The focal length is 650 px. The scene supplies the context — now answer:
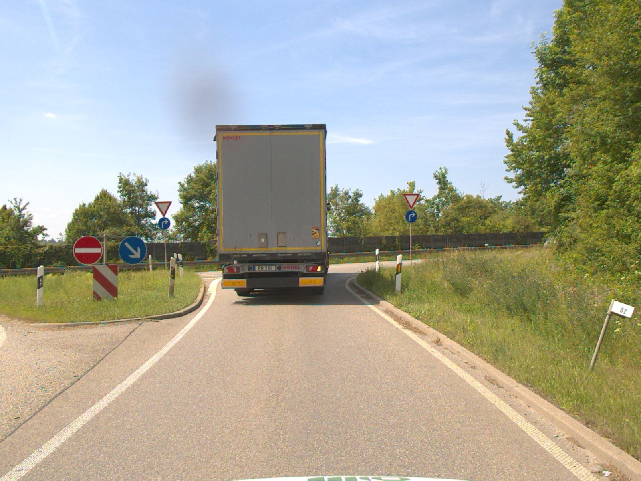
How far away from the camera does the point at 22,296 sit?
1687 centimetres

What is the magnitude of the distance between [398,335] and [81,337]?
4.97 m

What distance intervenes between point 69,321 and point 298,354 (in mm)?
5476

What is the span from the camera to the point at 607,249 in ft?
53.5

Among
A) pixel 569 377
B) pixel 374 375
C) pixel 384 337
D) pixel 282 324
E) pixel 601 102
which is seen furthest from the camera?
pixel 601 102

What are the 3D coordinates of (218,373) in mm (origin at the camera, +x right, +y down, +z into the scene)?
(-1149, 1419, 7271)

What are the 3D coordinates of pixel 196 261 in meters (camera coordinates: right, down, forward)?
(-8.51, 1.34, 44.66)

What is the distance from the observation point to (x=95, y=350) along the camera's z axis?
909 cm

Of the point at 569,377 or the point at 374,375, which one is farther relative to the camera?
the point at 374,375

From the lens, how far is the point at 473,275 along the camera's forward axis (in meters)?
17.9

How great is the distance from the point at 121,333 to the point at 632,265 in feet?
36.2

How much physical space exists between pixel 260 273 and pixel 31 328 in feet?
16.8

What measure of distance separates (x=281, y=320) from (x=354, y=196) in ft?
159

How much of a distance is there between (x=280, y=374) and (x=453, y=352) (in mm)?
2515

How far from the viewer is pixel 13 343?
10016 mm

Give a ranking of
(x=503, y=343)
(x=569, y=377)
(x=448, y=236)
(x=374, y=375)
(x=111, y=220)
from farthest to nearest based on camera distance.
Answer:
(x=448, y=236)
(x=111, y=220)
(x=503, y=343)
(x=374, y=375)
(x=569, y=377)

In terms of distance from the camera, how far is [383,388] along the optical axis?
6.54 meters

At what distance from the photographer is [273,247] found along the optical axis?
14.8 m

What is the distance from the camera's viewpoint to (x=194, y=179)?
59.9 meters

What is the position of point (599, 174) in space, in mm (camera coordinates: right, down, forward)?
(7613, -1713, 17565)

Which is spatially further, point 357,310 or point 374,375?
point 357,310

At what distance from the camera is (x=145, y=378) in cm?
712

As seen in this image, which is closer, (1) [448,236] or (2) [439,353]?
(2) [439,353]
